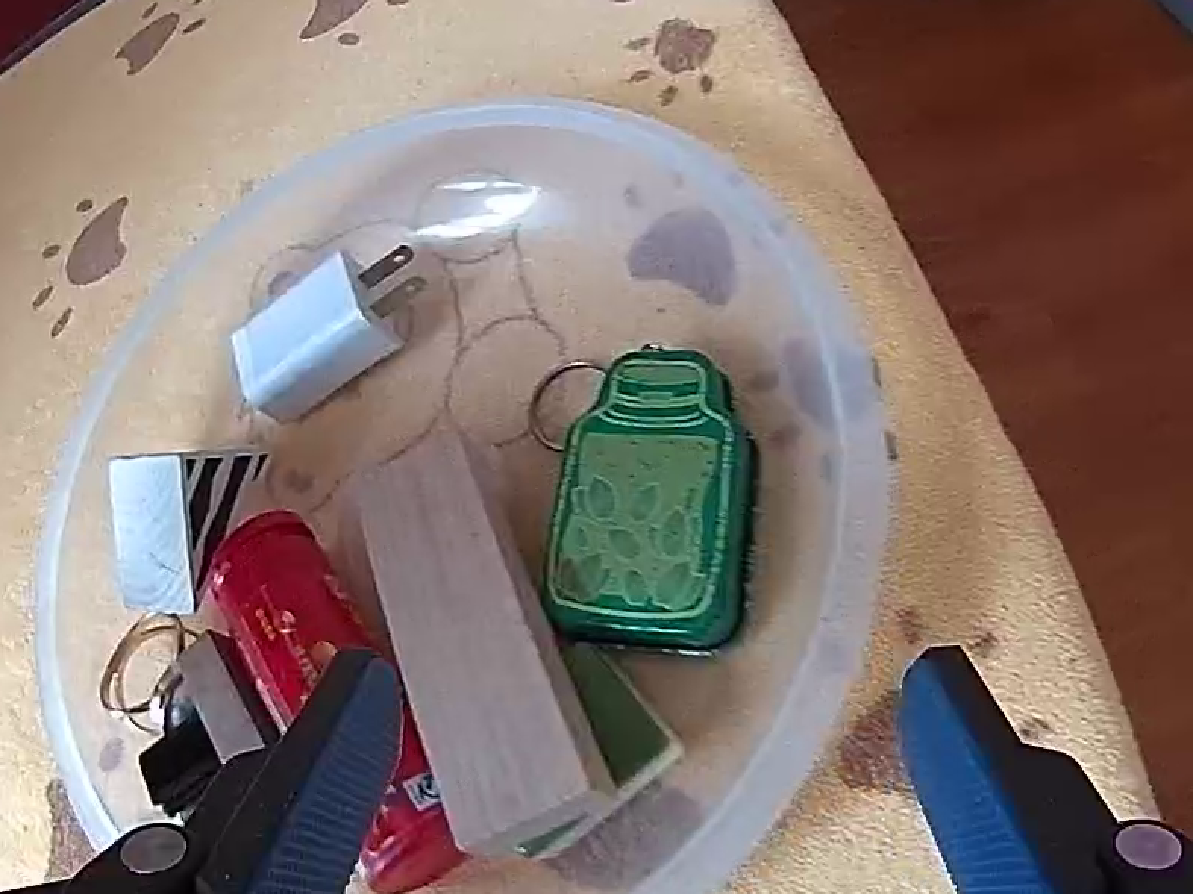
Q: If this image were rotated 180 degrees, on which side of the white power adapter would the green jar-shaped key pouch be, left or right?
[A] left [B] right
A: [A]
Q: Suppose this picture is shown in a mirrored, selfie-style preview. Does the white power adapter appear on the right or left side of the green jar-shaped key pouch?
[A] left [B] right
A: [B]
